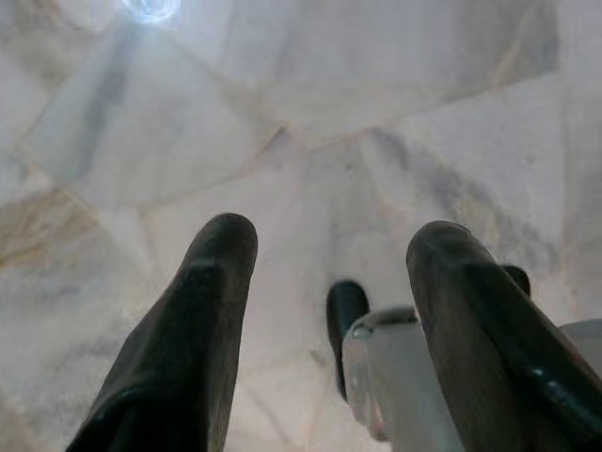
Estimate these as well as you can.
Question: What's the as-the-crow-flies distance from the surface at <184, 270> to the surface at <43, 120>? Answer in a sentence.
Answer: The direct distance between the surface at <184, 270> and the surface at <43, 120> works out to 71.8 cm.

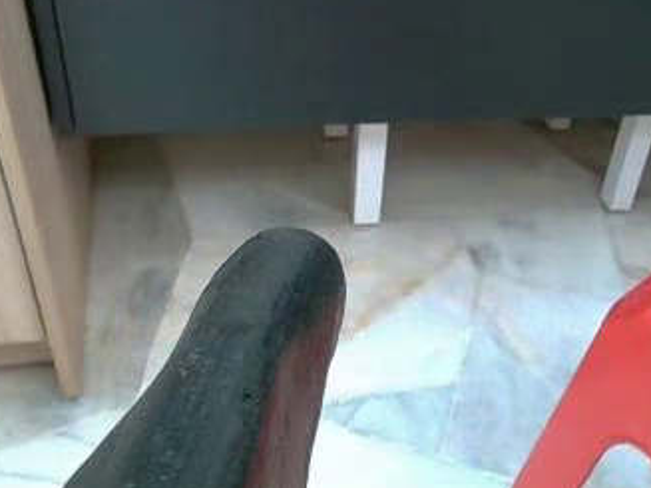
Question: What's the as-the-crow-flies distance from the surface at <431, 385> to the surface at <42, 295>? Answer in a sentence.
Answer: The direct distance between the surface at <431, 385> and the surface at <42, 295> works out to 41.4 cm.

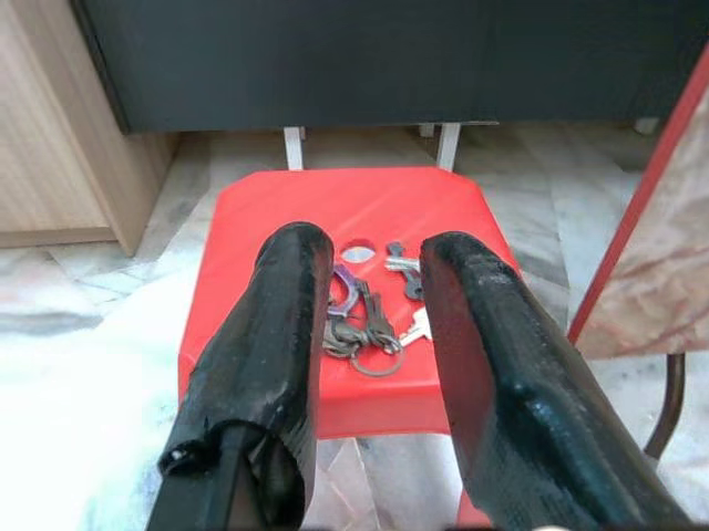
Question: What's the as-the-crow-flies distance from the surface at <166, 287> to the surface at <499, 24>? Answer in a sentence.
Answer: The direct distance between the surface at <166, 287> and the surface at <499, 24> works out to 84.9 cm.

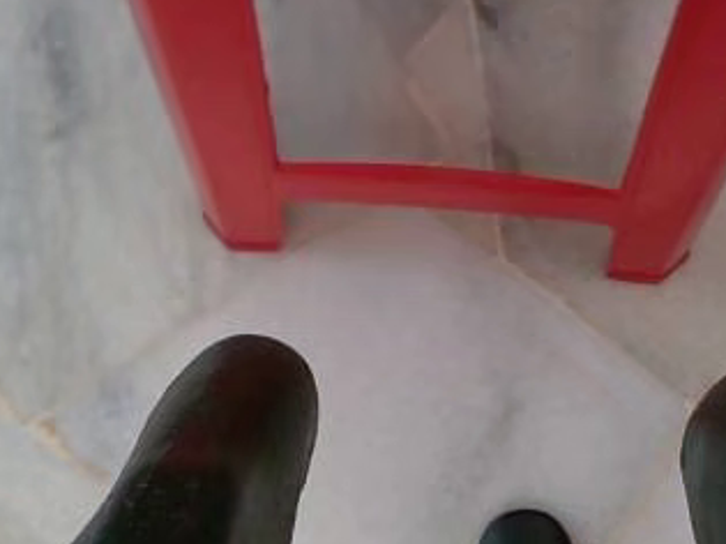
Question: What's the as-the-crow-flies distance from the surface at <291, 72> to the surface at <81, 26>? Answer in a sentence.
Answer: The direct distance between the surface at <291, 72> and the surface at <81, 26> works out to 16.0 cm.

